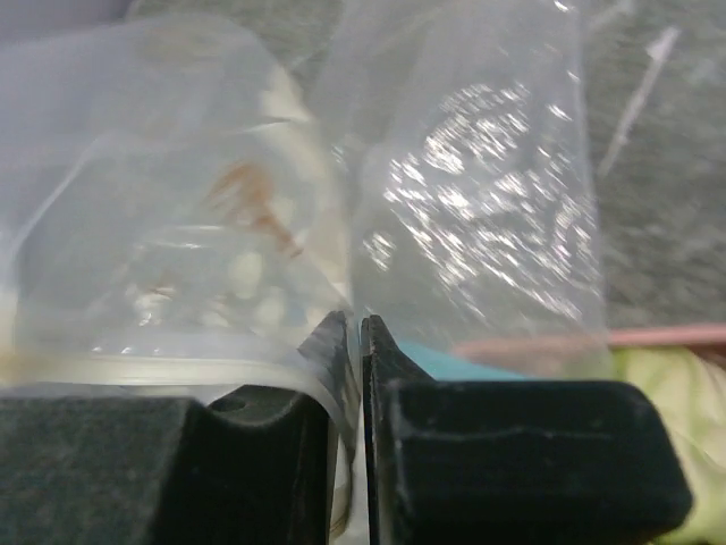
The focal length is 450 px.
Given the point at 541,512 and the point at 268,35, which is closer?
the point at 541,512

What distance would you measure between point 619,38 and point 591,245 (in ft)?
0.443

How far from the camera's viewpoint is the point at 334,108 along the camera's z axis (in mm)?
362

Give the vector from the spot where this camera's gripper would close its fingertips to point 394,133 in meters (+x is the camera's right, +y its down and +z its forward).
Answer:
(0.020, -0.120, 0.190)

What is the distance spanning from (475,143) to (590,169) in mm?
78

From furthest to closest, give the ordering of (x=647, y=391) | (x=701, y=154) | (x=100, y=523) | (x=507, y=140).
(x=507, y=140)
(x=701, y=154)
(x=647, y=391)
(x=100, y=523)

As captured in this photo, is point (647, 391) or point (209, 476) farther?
point (647, 391)

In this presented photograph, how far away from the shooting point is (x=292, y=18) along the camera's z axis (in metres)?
0.388

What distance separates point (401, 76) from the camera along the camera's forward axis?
1.120ft

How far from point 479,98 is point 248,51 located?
22.8 cm

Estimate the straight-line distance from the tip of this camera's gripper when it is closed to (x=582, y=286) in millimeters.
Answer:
188

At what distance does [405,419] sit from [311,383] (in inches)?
1.92

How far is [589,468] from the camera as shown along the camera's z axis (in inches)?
1.23

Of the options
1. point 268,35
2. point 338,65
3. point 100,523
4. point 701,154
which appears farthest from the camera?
point 268,35

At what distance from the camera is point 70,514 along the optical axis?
0.094 ft

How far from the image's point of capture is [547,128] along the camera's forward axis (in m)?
0.297

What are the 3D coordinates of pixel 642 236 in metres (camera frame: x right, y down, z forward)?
(0.164, -0.020, 0.267)

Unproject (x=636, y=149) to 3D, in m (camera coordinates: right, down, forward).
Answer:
(0.164, -0.074, 0.273)

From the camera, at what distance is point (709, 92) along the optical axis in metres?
0.261

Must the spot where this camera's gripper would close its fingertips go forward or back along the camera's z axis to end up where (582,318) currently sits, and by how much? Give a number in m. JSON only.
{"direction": "forward", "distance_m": 0.128}

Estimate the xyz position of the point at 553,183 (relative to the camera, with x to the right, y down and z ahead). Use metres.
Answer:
(0.120, -0.057, 0.294)

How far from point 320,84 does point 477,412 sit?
1.237 feet

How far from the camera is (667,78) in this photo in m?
0.270

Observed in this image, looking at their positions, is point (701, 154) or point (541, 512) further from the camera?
point (701, 154)

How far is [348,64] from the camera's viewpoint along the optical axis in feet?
1.183

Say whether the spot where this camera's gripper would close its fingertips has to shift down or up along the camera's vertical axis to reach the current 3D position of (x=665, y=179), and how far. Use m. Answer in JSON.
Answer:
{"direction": "up", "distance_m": 0.070}

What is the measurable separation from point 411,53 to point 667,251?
8.88 inches
